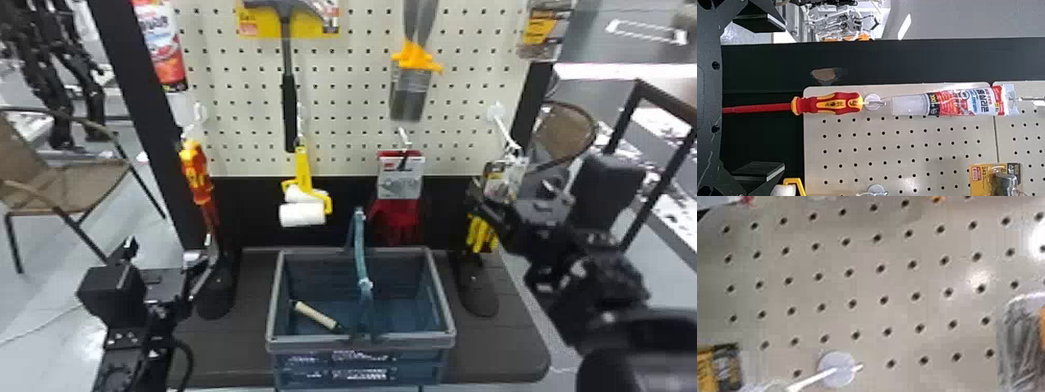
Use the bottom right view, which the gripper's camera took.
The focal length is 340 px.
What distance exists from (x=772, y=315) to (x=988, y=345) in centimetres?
19.9

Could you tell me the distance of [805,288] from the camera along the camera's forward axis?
1.055 feet

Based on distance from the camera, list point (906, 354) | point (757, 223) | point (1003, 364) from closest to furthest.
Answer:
point (1003, 364)
point (906, 354)
point (757, 223)

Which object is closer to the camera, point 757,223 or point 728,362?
point 728,362

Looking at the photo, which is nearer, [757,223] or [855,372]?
[855,372]

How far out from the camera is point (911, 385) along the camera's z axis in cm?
30.4

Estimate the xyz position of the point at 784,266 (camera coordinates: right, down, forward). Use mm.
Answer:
(-82, -26, 325)

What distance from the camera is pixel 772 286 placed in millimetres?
324

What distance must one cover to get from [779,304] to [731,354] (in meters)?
0.10

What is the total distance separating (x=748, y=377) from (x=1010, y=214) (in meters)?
0.26

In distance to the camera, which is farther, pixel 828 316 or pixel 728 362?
pixel 828 316

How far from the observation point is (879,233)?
324mm

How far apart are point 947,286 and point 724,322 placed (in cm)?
21.2

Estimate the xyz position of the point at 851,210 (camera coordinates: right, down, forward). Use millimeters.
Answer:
(-19, -78, 328)

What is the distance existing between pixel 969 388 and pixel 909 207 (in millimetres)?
172

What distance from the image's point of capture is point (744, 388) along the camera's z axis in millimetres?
225

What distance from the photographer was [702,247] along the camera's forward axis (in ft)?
1.09

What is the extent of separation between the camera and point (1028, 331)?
212 millimetres

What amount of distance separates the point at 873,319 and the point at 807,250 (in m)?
0.09

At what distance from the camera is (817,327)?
31.6cm

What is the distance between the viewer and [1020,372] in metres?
0.21

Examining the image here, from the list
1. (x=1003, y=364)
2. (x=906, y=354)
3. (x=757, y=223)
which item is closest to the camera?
(x=1003, y=364)

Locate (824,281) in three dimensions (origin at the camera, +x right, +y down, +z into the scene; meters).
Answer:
(-0.044, -0.011, 0.321)
